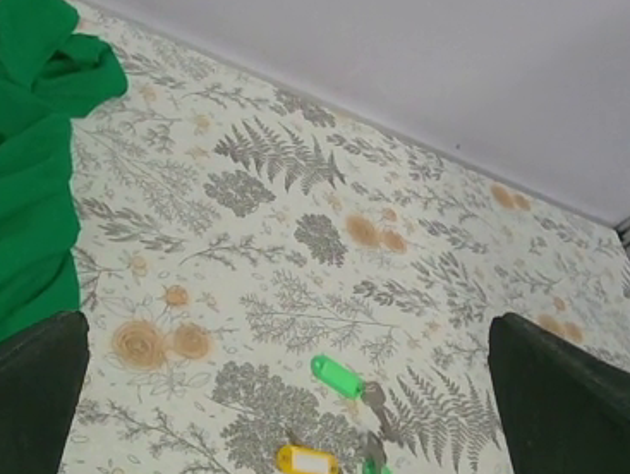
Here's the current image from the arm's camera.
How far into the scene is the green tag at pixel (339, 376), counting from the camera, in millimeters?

roughly 541 mm

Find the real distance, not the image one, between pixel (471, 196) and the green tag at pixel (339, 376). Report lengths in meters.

roughly 0.385 m

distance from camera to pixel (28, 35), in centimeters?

roughly 50.9 cm

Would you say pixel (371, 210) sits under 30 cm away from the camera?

no

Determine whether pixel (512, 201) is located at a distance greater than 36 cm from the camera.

yes

